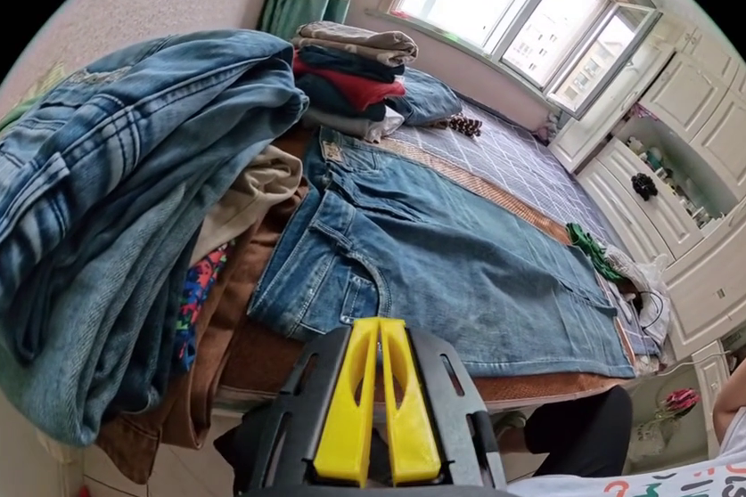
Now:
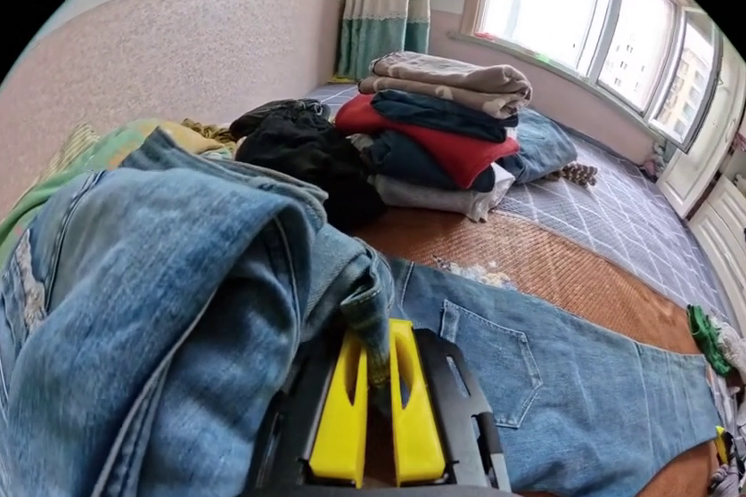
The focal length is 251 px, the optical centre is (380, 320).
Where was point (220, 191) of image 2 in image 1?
[271, 38]
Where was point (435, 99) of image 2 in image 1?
[344, 52]
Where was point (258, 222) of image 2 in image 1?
[284, 48]
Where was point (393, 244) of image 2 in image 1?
[307, 148]
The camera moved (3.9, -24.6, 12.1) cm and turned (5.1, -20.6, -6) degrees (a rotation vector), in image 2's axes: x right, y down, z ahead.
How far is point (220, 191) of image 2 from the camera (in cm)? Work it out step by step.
Same point in image 1: (271, 38)
Lens distortion: too large to triangulate
Depth by eye ~ 7.8 cm
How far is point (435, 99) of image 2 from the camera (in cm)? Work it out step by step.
Same point in image 1: (344, 52)
Lens distortion: too large to triangulate
Depth by eye ~ 37.5 cm
